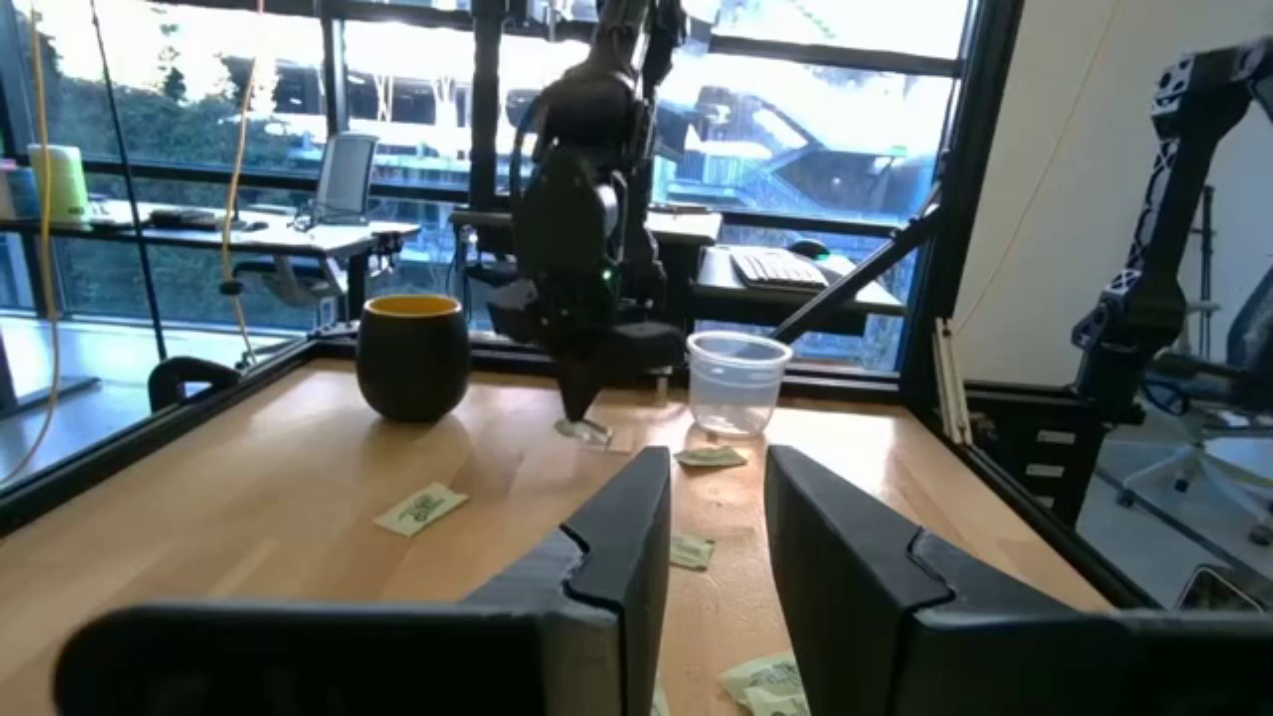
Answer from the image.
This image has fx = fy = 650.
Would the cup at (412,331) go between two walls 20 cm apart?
Yes
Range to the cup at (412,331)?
57.0 cm
